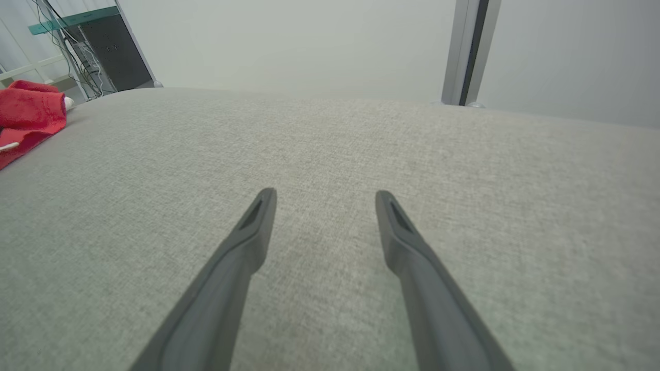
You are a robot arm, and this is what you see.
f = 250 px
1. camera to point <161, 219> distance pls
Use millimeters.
Looks like 138 millimeters.
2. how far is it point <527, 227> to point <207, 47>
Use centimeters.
Roughly 82.9 centimeters in a straight line.
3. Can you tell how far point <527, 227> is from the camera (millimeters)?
I'd say 107 millimeters.
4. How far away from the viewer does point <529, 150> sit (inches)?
6.1 inches, roughly.
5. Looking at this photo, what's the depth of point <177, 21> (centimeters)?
I'd estimate 68.9 centimeters.
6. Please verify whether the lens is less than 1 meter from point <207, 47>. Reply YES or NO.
YES
